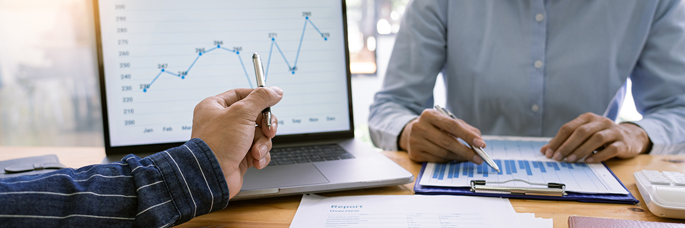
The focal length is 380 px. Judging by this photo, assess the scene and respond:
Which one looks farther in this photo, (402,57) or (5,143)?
(5,143)

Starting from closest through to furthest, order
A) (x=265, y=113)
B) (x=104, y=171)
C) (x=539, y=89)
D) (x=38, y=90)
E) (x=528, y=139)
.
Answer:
(x=104, y=171) → (x=265, y=113) → (x=528, y=139) → (x=539, y=89) → (x=38, y=90)

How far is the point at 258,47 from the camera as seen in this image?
29.9 inches

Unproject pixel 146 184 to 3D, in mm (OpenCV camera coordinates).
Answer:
(-217, 78, 419)

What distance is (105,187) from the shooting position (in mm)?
414

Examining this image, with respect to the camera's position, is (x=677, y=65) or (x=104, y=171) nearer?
(x=104, y=171)

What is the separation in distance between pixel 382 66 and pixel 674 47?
277cm

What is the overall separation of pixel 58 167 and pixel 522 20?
1143mm

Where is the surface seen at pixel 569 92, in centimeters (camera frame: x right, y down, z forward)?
(64, -6, 107)

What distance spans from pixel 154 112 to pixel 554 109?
1.04 m

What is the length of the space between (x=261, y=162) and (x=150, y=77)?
1.18 ft

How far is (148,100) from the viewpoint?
73 cm

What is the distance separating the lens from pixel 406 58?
1154 millimetres

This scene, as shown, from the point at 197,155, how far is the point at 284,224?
0.14 m

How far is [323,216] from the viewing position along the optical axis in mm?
500

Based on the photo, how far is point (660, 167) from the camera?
2.31ft

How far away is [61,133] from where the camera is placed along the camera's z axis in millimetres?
2656

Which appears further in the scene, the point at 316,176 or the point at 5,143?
the point at 5,143

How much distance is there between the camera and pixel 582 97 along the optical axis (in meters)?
1.07

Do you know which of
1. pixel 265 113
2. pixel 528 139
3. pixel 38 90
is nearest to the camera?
pixel 265 113

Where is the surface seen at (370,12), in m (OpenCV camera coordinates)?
(0.26, -0.94, 3.51)

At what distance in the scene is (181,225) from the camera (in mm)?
497

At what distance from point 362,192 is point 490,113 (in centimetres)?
71
